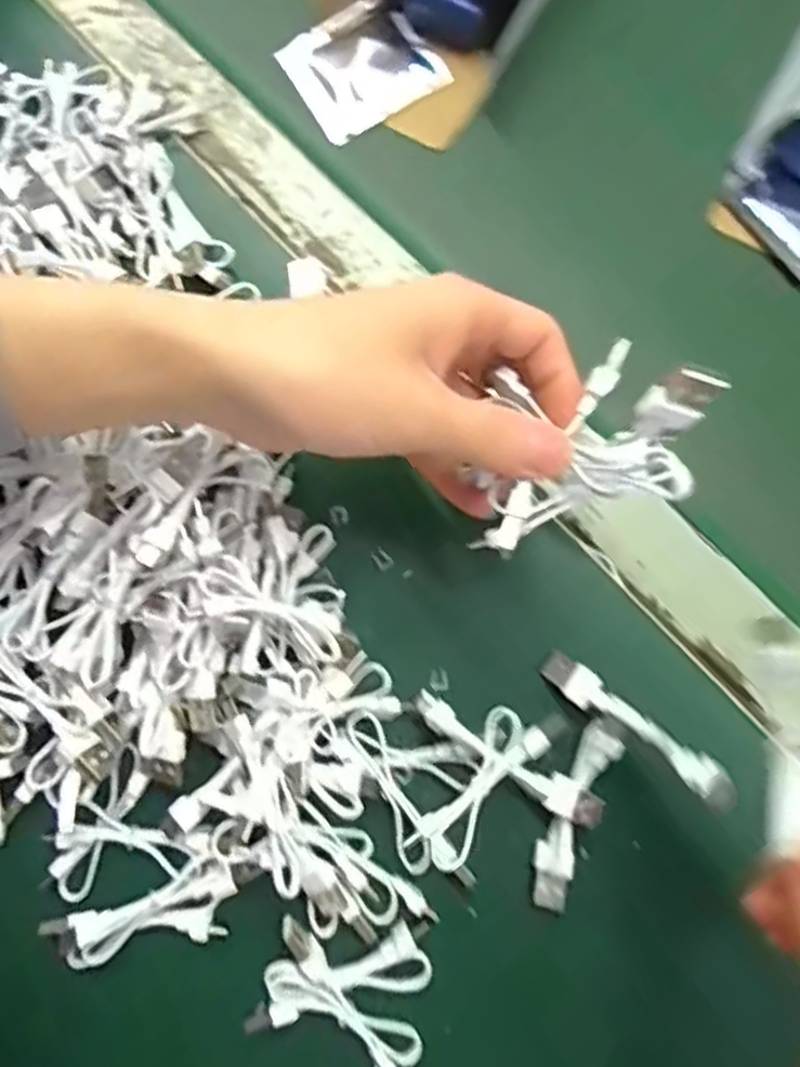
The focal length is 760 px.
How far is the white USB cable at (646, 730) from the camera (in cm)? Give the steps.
Endpoints: (545, 660), (736, 802)
Actual size ≈ 9.1 cm
Apparent size = sqrt((736 - 545)^2 + (802 - 660)^2) = 238 px
Distance from the camera = focal length * actual size / apparent size = 760 * 9.1 / 238 = 29.1 cm
